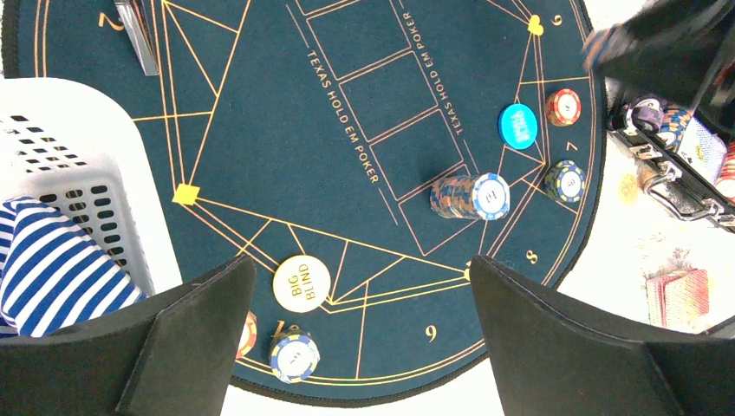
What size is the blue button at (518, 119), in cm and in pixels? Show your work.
True span ~ 4.9 cm
Edge pixels: (518, 104), (518, 148)
Span in the image = 148 - 104 = 44 px
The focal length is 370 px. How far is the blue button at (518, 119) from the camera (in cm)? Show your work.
Depth = focal length * true span / span in the image = 370 * 4.9 / 44 = 41.2 cm
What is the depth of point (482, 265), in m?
0.137
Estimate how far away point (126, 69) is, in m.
0.286
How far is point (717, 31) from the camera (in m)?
0.256
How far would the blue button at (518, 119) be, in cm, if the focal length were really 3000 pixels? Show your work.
Depth = focal length * true span / span in the image = 3000 * 4.9 / 44 = 334.1 cm
